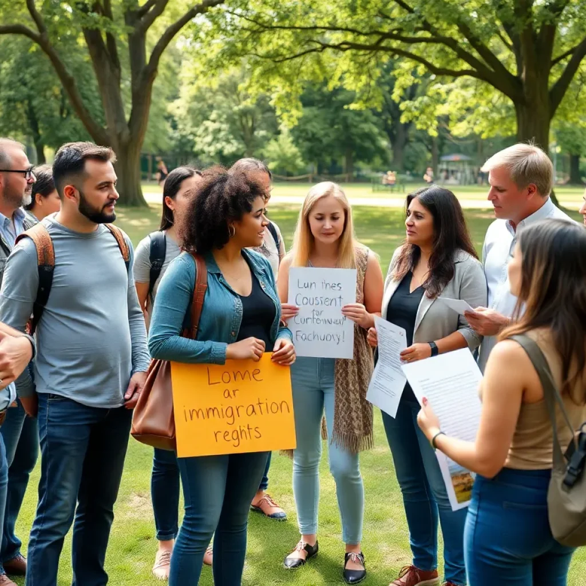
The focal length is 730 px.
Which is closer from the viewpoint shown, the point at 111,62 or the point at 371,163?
the point at 111,62

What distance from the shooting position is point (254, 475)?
130 inches

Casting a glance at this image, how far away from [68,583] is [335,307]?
6.96 feet

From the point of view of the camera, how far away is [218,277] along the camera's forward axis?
3180mm

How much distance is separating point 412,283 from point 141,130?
2403 centimetres

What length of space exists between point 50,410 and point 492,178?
95.9 inches

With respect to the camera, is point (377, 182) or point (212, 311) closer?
point (212, 311)

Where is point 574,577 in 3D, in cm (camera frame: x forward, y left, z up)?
(405, -156, -158)

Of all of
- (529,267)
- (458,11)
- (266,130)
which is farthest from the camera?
(266,130)

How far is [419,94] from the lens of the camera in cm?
5712

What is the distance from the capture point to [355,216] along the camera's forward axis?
1051 inches

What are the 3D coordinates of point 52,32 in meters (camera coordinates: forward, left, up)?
(21.97, 7.25, 7.83)

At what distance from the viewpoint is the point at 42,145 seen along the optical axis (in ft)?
142

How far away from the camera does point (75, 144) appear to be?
3.54 m

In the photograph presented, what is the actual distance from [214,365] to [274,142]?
6759 cm

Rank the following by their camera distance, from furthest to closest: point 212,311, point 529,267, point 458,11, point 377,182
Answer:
point 377,182 > point 458,11 > point 212,311 > point 529,267

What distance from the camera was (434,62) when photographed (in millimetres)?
23938

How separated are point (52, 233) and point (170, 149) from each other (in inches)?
2957

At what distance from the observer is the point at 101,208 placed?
3.40 m

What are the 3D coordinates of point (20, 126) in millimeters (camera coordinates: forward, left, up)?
(42750, 15980, 9742)

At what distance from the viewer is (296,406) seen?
4117 millimetres

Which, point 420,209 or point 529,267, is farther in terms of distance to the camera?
point 420,209

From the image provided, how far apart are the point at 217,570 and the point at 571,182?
64.9m
